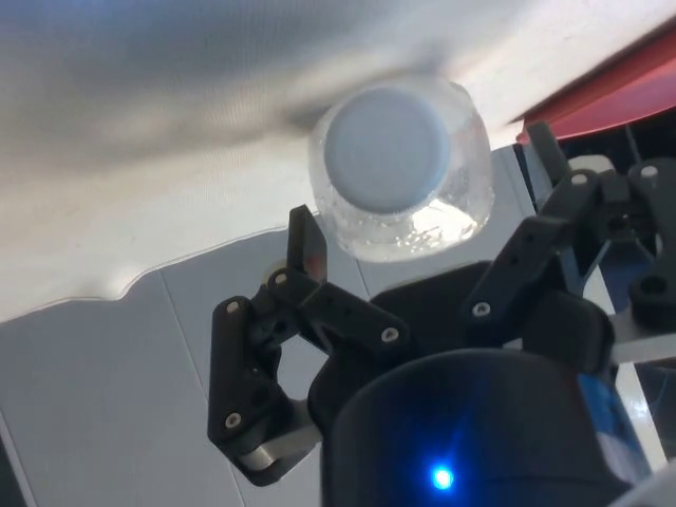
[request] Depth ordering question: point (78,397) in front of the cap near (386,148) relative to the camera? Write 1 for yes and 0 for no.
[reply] 0
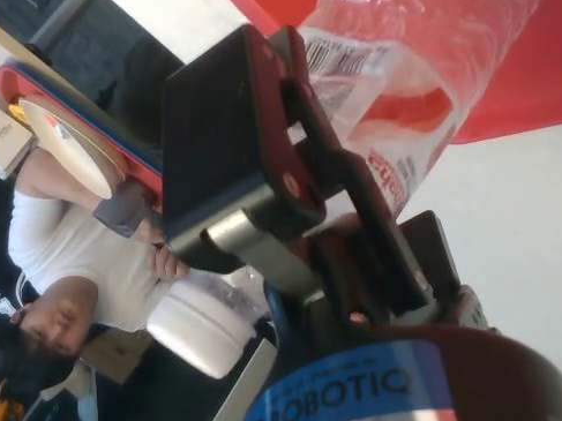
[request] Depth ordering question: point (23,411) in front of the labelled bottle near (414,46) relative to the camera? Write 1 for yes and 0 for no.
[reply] 0
